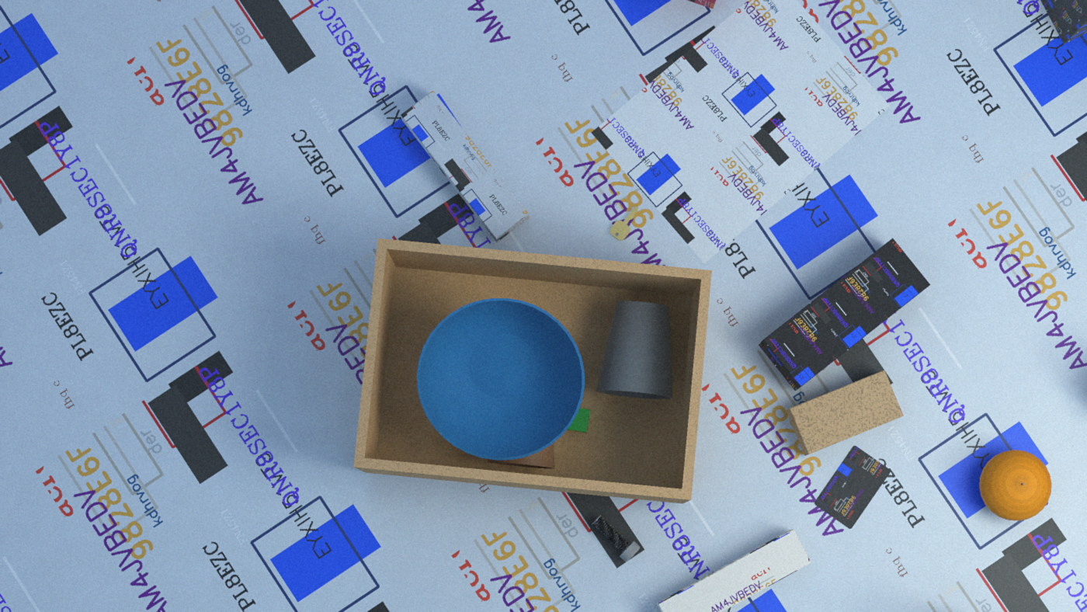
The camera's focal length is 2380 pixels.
Checking: how far is the box at (741, 577) from my camera right now, in metres? Format: JSON
Answer:
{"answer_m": 2.78}
Q: distance between point (937, 363) and the box at (741, 577), in metres? Format: JSON
Answer:
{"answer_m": 0.35}
Give me the range from the camera to the key at (623, 226). I need it in metres. Format: JSON
Answer:
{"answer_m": 2.87}
Tell me the distance from the viewpoint to point (954, 532). I need it in metres. Format: JSON
Answer:
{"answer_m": 2.83}
For this image, determine the depth of point (626, 323). I need it in metres. Format: JSON
Answer:
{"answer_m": 2.78}
